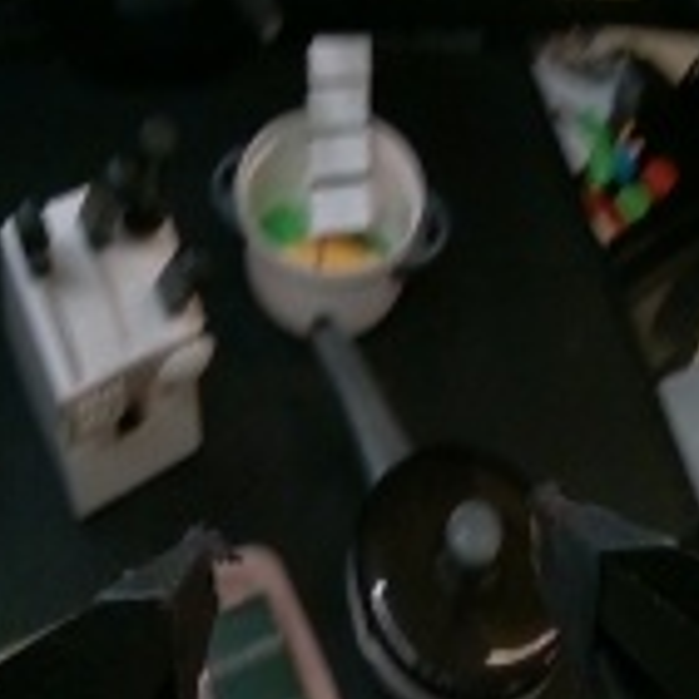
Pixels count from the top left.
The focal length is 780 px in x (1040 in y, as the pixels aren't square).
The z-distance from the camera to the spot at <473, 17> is twenty-eight inches.
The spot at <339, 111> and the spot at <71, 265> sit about eight inches from each other.
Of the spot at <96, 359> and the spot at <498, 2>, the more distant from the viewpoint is the spot at <498, 2>.
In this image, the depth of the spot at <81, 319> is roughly fifteen inches.
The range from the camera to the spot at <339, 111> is twenty inches.
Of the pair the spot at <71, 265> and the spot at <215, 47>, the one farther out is the spot at <215, 47>.
